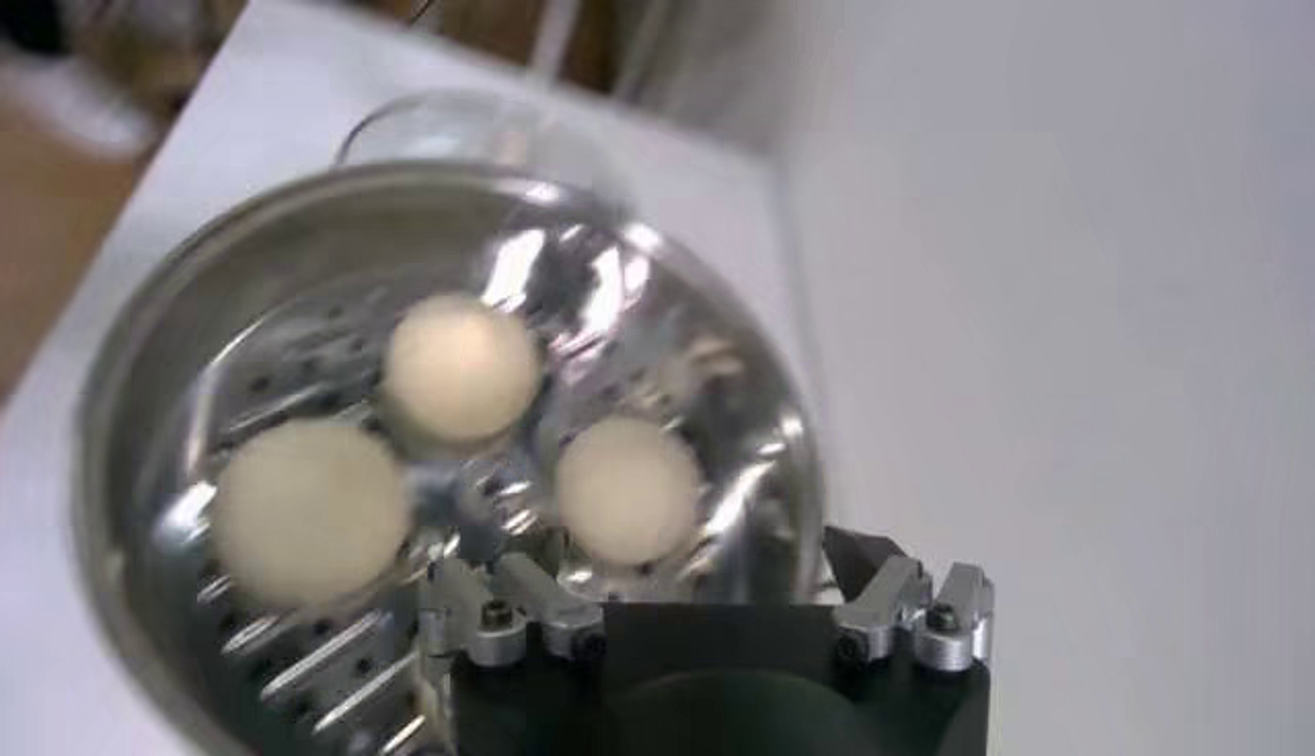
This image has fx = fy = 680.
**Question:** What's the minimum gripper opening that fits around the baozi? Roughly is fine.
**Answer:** 7 cm

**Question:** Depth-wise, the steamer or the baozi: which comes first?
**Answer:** the steamer

